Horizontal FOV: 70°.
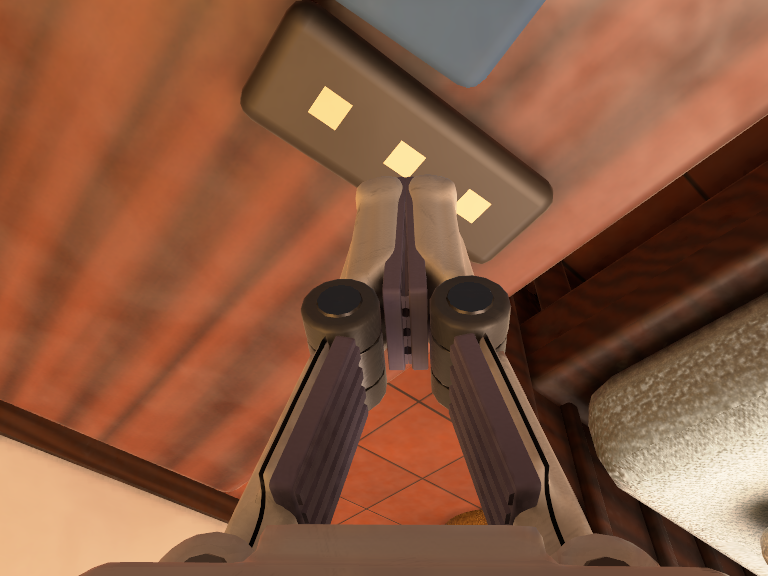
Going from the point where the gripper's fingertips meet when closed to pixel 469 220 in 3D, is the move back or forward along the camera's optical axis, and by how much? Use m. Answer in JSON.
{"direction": "forward", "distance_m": 0.098}

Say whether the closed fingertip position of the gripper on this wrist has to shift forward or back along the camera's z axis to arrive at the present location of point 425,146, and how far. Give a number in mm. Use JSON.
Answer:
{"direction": "forward", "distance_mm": 77}

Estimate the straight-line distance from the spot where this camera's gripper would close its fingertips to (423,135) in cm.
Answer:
8.9

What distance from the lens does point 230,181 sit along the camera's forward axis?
0.247 metres

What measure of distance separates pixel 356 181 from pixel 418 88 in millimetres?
44

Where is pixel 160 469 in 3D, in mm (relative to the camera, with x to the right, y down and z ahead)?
(-771, 626, 1889)

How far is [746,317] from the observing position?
80.2cm

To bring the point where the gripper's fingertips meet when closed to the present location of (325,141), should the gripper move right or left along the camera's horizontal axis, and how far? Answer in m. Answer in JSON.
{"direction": "left", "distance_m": 0.029}

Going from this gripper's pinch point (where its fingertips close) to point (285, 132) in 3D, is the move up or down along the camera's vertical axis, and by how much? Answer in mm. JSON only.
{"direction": "up", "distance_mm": 50}

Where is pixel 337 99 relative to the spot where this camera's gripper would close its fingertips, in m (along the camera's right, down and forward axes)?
(-0.023, -0.059, 0.066)

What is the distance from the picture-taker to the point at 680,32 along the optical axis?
0.199m

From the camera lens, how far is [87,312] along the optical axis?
0.305 metres

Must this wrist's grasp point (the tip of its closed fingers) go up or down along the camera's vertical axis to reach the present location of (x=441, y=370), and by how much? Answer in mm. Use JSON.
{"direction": "down", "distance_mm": 26}

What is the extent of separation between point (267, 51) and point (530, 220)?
0.124 m

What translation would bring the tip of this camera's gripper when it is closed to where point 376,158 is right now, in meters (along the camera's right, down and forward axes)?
(-0.009, -0.041, 0.081)

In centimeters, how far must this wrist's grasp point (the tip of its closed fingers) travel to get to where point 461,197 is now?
9.9

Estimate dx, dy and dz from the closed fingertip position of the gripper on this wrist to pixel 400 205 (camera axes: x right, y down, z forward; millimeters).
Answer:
(-2, -9, -8)

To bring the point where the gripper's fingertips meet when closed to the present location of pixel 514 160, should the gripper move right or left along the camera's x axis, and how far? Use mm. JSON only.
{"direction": "right", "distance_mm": 47}

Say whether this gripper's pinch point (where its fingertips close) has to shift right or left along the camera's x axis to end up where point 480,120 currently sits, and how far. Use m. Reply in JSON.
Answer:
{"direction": "right", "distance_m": 0.034}

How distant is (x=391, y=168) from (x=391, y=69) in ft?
0.124
